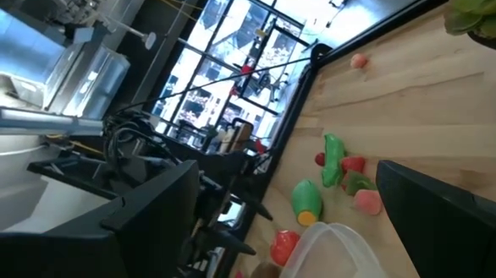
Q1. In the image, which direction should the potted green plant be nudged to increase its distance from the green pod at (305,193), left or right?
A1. Right

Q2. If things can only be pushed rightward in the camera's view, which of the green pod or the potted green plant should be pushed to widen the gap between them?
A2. The potted green plant

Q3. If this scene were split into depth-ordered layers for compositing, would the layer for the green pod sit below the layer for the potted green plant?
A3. Yes

